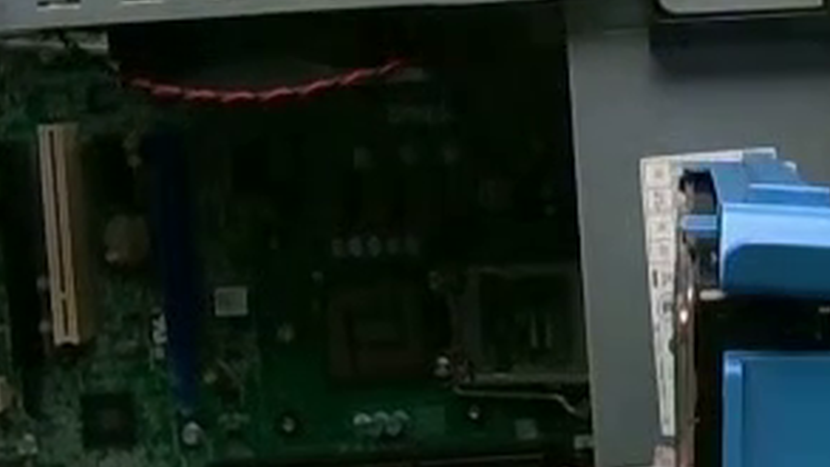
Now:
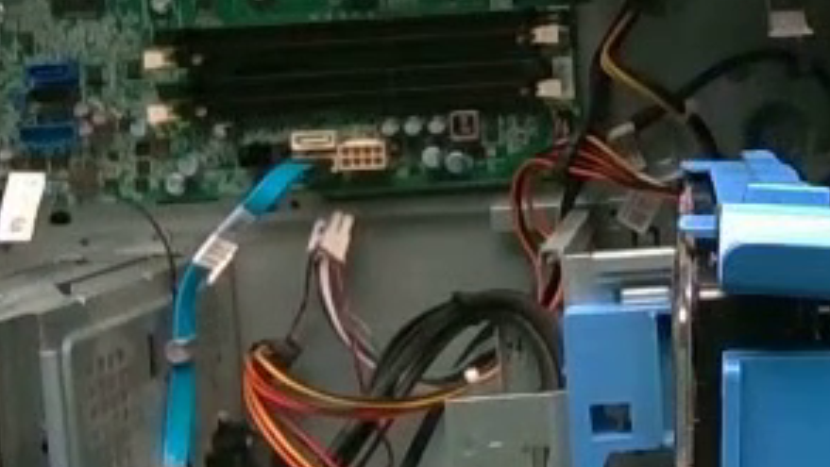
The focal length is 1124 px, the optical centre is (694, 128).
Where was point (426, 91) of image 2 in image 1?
out of view
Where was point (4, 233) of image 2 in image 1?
out of view
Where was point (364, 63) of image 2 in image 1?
out of view
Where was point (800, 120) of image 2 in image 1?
out of view
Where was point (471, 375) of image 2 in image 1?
out of view
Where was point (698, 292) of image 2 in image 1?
on the gripper
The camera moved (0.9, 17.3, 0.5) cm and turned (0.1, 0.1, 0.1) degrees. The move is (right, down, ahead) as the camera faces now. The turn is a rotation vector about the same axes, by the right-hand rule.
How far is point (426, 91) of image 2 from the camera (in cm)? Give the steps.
In image 1: out of view, so can't triangulate
Depth by eye ≈ 43.9 cm
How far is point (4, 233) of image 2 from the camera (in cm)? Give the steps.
In image 1: out of view, so can't triangulate
Depth by eye ≈ 38.0 cm
